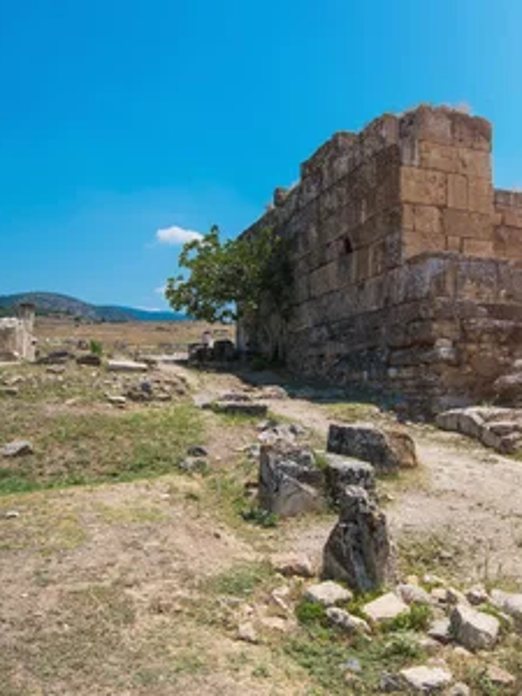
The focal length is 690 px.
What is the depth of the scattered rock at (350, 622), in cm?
358.0
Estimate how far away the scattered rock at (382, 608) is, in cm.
374.2
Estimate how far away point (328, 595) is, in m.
3.871
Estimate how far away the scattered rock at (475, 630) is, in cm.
351.2
